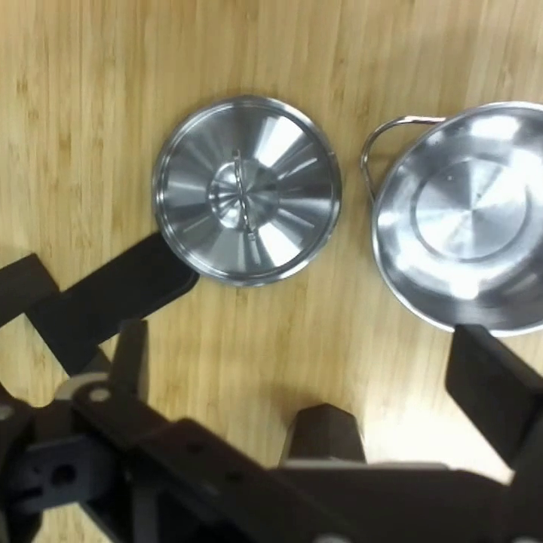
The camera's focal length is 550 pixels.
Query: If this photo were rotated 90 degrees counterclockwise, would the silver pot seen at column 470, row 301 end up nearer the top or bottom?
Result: top
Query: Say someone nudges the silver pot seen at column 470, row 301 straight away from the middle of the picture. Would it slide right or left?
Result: right
